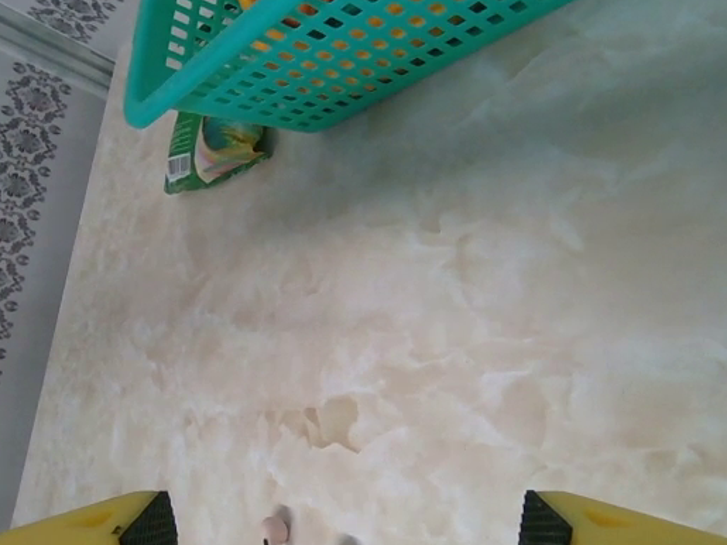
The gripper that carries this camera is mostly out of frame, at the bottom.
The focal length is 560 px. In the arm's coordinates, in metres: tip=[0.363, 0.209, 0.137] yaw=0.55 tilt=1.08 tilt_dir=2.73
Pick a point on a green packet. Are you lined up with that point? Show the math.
Green packet: at (212, 148)
Where the gripper would land, going straight down: (637, 516)
Gap right in the picture ≈ -0.237 m
Gap up in the picture ≈ 0.249 m
Picture right, in the arm's axes = (cos(yaw), sin(yaw)) = (cos(0.55), sin(0.55)) = (0.853, 0.523)
Picture up, in the arm's axes = (-sin(yaw), cos(yaw)) = (-0.523, 0.853)
Move = gap right · picture right + gap up · picture up = -0.237 · (0.853, 0.523) + 0.249 · (-0.523, 0.853) = (-0.332, 0.088) m
Goal = tip + move = (0.363, 0.209) + (-0.332, 0.088) = (0.031, 0.297) m
Distance to move = √((-0.332)² + 0.088²) = 0.343 m
Lined up (within 0.02 m)? 0.343 ≥ 0.02, so no
